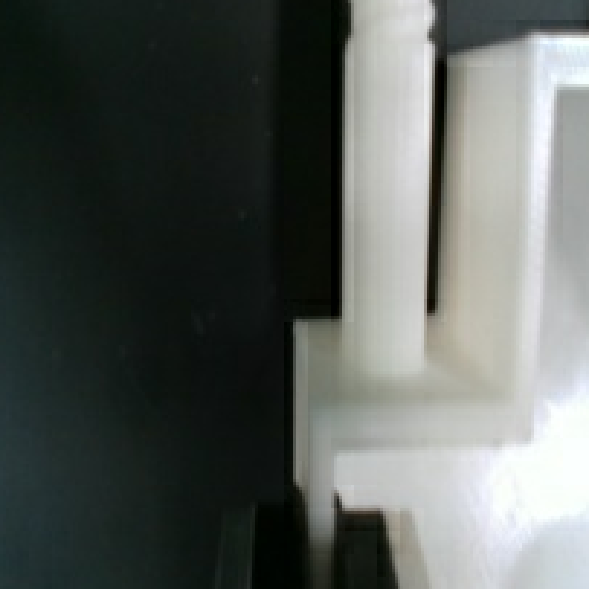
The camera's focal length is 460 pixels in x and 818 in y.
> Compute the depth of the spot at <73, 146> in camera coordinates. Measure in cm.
It's 8.4 cm away.
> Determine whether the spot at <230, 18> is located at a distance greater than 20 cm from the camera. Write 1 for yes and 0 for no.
0
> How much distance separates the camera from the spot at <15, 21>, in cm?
The spot at <15, 21> sits about 8.0 cm away.
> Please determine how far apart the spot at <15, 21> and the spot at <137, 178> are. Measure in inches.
Around 1.0 in.
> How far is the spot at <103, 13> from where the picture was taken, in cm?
8.2 cm.
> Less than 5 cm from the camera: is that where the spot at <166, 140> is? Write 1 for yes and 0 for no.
0
